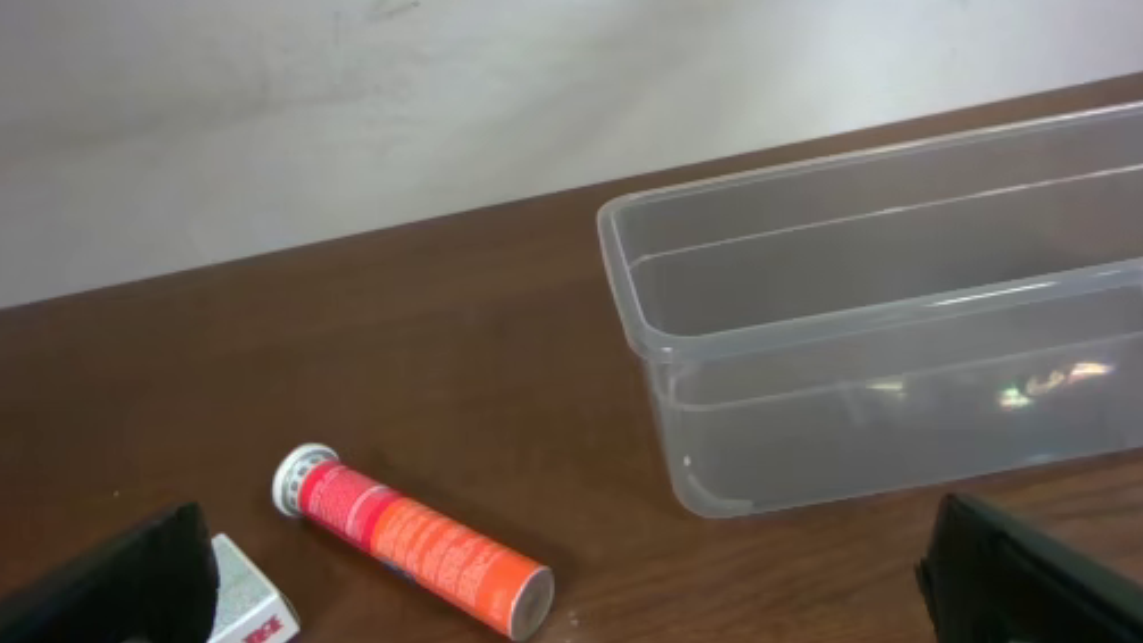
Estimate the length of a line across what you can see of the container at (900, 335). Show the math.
Real size ~ 15.0 cm
Opposite edges: (933, 138), (992, 472)
Size in pixels = sqrt((992 - 933)**2 + (472 - 138)**2) = 339 px
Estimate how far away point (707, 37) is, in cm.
59.1
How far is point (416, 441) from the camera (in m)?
0.377
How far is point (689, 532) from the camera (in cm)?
30.0
